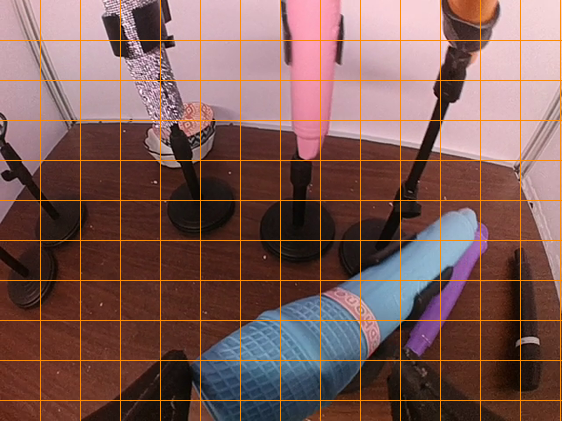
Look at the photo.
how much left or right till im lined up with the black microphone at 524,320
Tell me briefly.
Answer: Close to 33.5 centimeters right.
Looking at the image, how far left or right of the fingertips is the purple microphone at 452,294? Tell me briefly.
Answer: Maybe 21.9 centimeters right.
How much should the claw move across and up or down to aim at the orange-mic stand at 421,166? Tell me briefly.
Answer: I'd say 13.2 centimeters right and 1.7 centimeters up.
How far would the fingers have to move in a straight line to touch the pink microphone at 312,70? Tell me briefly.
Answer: Looks like 17.2 centimeters.
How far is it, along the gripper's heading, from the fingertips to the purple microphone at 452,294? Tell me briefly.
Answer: Roughly 20.6 centimeters.
